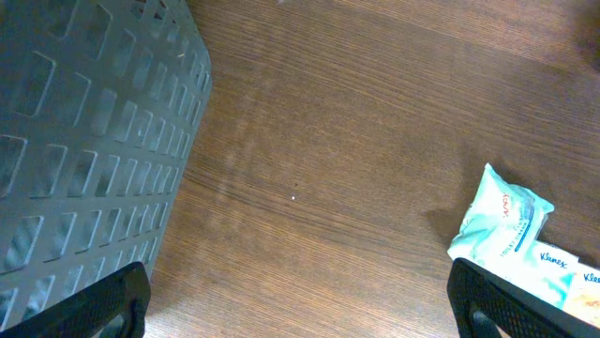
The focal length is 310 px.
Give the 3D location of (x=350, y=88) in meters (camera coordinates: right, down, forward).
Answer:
(0.058, -0.097, 0.364)

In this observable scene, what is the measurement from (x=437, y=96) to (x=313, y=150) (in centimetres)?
15.9

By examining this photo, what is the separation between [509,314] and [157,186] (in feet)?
0.981

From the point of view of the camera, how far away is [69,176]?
0.172m

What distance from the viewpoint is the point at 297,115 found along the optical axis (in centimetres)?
36.3

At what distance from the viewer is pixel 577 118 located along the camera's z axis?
0.345 m

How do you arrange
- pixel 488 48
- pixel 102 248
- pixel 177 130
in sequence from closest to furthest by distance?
pixel 102 248
pixel 177 130
pixel 488 48

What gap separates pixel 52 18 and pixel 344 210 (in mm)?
290

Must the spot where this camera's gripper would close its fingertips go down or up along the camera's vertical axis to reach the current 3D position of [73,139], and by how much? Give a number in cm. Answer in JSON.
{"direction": "up", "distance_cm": 5.0}

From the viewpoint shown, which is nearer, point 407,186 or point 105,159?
point 105,159

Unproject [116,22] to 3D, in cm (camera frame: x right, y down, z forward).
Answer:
(-10.6, -8.5, 17.3)

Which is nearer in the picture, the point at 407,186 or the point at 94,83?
the point at 94,83

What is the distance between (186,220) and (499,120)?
383mm

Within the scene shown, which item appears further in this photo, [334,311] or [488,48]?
[488,48]

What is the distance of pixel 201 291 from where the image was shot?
34.7 centimetres

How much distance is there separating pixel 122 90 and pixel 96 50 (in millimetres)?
36

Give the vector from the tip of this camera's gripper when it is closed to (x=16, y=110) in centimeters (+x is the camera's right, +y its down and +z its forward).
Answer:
(-12.1, -5.9, 3.4)

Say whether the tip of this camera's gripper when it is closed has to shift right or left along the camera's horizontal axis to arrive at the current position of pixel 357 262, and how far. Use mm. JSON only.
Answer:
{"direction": "right", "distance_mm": 64}

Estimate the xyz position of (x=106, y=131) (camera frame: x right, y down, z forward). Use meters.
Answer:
(-0.125, -0.024, 0.193)

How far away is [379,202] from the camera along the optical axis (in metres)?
0.347

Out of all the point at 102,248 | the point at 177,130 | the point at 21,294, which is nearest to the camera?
the point at 21,294

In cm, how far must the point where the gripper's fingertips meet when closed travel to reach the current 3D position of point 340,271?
26.2

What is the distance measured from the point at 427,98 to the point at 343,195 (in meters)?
0.152

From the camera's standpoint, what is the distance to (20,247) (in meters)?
0.152

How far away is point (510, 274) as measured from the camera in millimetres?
302

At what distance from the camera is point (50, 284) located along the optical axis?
0.180m

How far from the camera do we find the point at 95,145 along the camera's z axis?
0.187 metres
